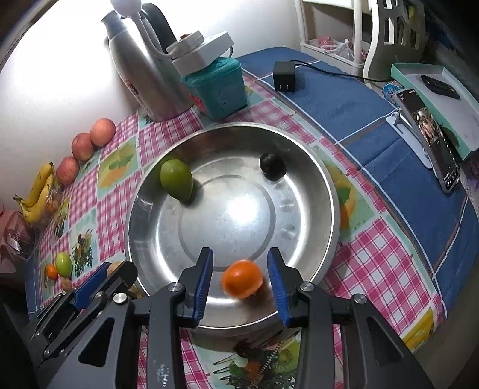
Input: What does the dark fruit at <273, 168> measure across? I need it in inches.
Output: 1.0 inches.
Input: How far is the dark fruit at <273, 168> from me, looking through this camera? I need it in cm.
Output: 20.0 centimetres.
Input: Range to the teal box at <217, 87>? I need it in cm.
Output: 21.7 centimetres.
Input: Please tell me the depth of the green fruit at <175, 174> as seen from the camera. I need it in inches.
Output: 8.0 inches.
